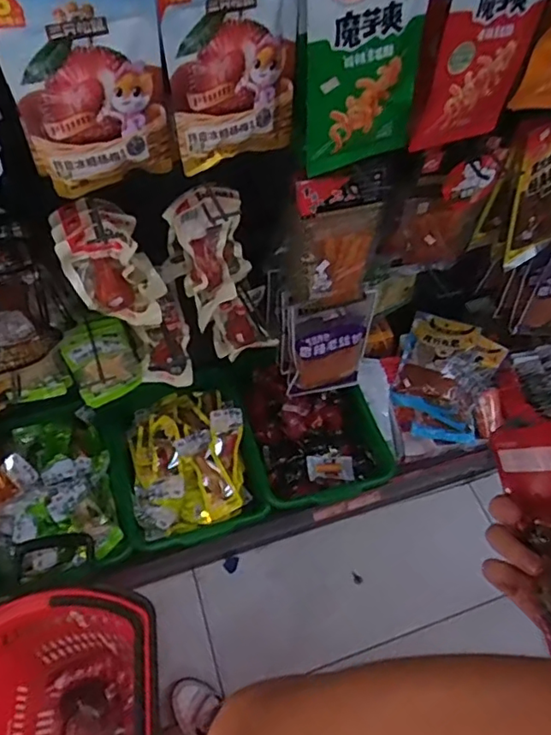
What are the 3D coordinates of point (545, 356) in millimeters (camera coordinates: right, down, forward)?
(602, -25, 1248)

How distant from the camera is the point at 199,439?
1.27m

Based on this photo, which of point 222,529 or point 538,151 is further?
point 222,529

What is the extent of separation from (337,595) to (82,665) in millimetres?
576

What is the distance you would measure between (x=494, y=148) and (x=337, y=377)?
49.6 centimetres

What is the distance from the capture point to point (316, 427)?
52.87 inches

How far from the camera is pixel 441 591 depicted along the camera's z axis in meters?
1.28

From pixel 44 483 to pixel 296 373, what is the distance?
594 mm

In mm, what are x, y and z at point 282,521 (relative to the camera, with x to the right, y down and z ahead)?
(17, 358, 1322)

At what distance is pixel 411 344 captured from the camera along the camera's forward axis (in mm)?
1300

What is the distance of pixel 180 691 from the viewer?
3.985ft

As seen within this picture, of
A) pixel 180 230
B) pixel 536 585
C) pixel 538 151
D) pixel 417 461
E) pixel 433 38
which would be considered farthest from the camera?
pixel 417 461

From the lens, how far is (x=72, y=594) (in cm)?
100.6

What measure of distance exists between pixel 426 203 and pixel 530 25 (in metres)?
0.26

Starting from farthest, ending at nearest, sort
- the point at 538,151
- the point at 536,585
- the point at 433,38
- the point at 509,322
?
1. the point at 509,322
2. the point at 538,151
3. the point at 433,38
4. the point at 536,585

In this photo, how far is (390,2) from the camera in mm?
577

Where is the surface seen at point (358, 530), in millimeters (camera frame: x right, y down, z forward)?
(194, 381, 1333)

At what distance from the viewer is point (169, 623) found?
1.35 meters

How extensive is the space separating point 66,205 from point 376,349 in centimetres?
83.0

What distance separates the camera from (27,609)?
1010 mm

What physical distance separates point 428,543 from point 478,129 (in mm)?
896

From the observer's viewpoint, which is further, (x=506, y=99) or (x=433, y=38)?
(x=506, y=99)

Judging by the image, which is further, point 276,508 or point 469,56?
point 276,508
